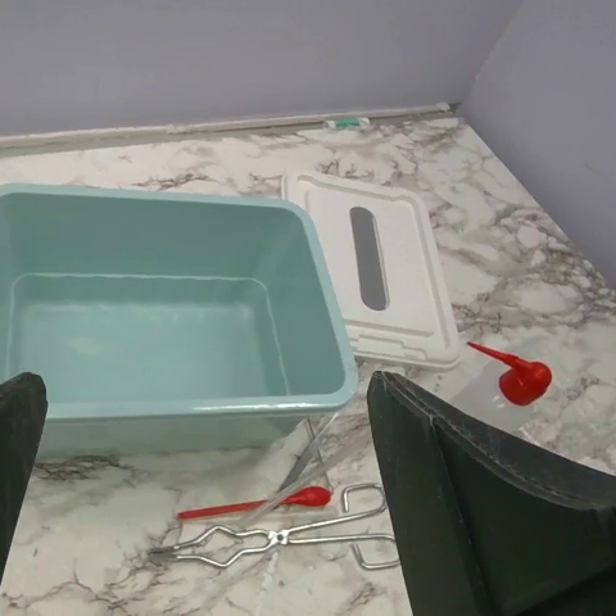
To centre the bottle at (497, 398) in view, should the wrist camera pan right or left? -> right
To push the bottle at (497, 398) off the farther of the photo's left and right edges, which side of it do I poke, right or left? -> right
If a printed copy of the photo were rotated by 180 degrees twice, where would the teal bin at (149, 295) be, right or left? -> left
